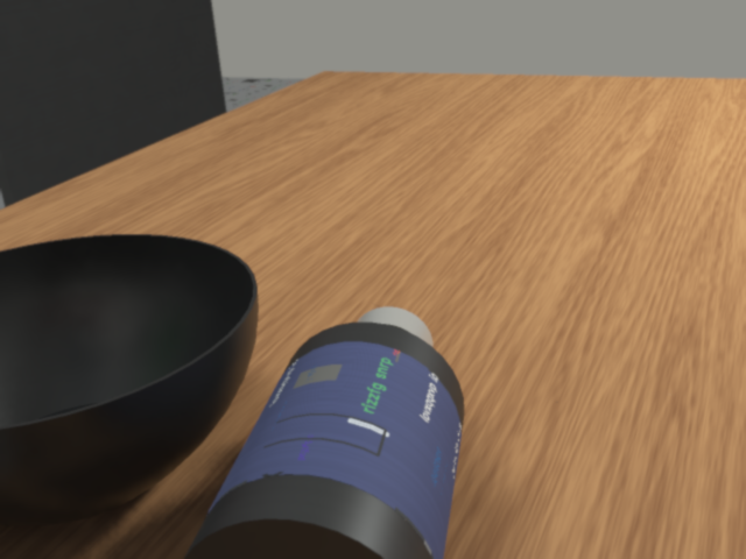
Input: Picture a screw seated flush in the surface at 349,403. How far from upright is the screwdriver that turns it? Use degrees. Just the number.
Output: 7
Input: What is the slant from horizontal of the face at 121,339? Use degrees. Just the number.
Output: 52
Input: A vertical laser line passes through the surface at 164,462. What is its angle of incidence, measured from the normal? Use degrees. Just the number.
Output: 55
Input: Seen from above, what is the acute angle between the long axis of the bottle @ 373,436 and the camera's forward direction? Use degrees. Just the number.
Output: 12
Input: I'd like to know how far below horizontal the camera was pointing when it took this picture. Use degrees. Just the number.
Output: 24
